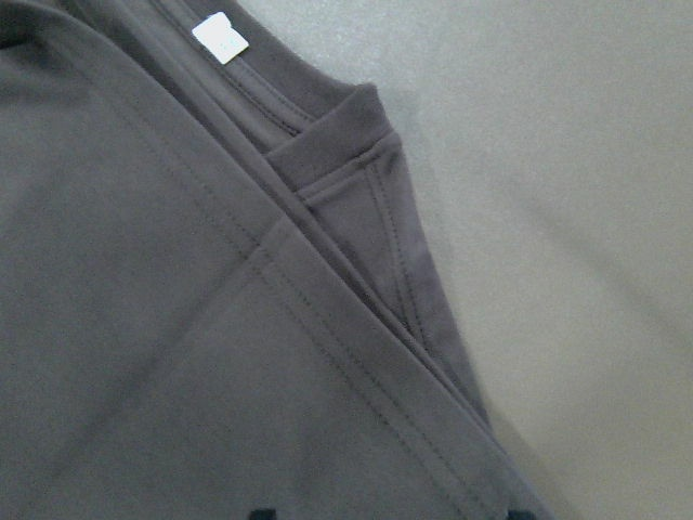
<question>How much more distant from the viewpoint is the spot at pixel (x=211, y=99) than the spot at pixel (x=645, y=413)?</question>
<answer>About 3.0 centimeters further away.</answer>
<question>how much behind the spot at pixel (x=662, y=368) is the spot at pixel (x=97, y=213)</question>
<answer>About 2.9 centimeters further away.</answer>
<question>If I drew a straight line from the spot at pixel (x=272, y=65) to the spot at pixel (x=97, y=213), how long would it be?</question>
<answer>Roughly 8.2 centimeters in a straight line.</answer>
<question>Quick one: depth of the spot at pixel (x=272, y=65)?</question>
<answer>The spot at pixel (x=272, y=65) sits about 17.7 centimeters away.</answer>
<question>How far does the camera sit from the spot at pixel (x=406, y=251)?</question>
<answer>The camera is 16.1 centimeters from the spot at pixel (x=406, y=251).</answer>
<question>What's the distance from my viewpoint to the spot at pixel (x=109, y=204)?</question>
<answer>17.9 centimeters.</answer>
